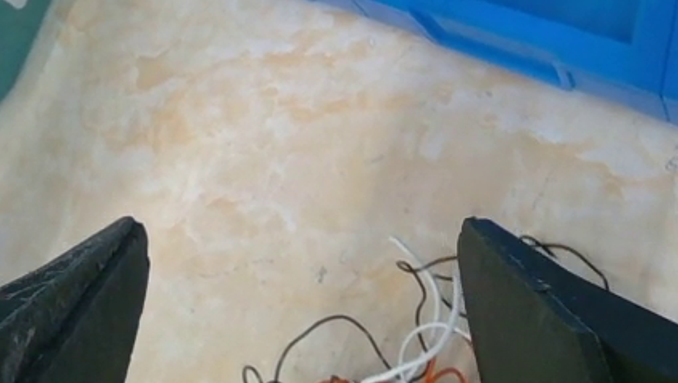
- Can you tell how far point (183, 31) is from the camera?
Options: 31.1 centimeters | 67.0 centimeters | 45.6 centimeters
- 45.6 centimeters
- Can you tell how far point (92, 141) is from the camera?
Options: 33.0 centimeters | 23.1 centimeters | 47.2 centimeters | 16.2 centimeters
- 47.2 centimeters
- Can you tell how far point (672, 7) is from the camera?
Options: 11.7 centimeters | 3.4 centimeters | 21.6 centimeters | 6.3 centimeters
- 21.6 centimeters
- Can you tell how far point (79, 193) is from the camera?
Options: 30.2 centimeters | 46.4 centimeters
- 46.4 centimeters
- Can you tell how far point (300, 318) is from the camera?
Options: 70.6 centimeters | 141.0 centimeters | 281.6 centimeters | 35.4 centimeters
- 35.4 centimeters
